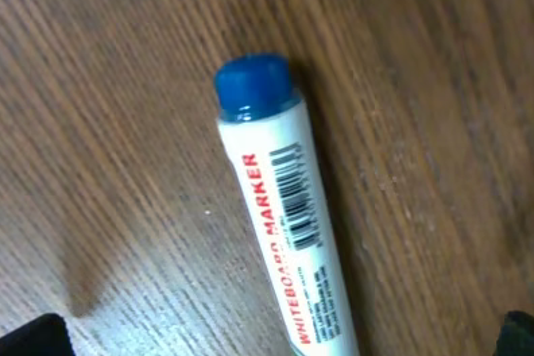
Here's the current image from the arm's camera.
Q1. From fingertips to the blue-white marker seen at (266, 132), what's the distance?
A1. 4.7 cm

